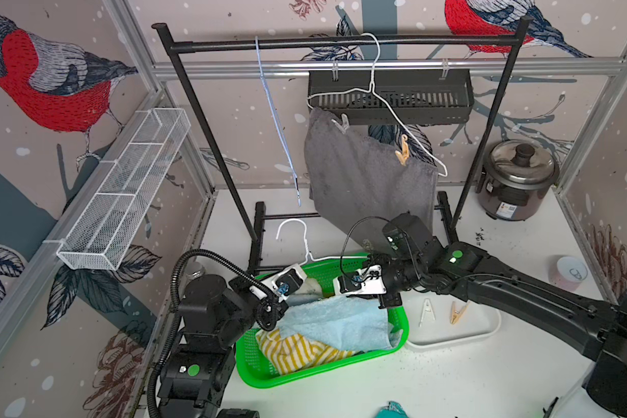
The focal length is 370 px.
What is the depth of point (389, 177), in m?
0.84
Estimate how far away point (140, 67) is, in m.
0.93
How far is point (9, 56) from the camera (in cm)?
60.7
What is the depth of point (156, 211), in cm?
101.5
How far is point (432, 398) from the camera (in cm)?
82.5
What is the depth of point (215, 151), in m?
0.82
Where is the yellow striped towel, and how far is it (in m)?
(287, 352), 0.818 m
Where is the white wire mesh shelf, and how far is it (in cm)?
(99, 233), 71.9 cm
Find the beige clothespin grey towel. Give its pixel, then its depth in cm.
(345, 126), 81.8 cm
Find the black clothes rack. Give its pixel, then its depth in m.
(513, 36), 0.666 m
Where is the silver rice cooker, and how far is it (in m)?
(518, 174), 1.005 m
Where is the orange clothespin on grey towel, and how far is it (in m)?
(403, 156), 0.755 m
